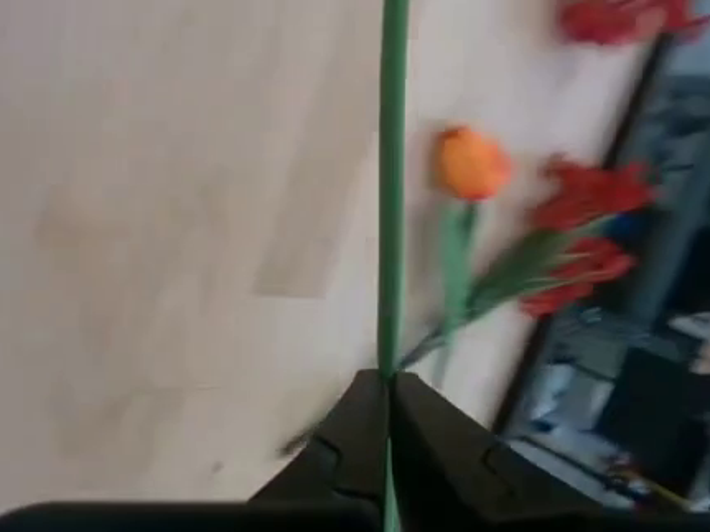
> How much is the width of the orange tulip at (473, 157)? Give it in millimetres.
~41 millimetres
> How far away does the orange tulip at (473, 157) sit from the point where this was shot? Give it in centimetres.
~28.3 centimetres
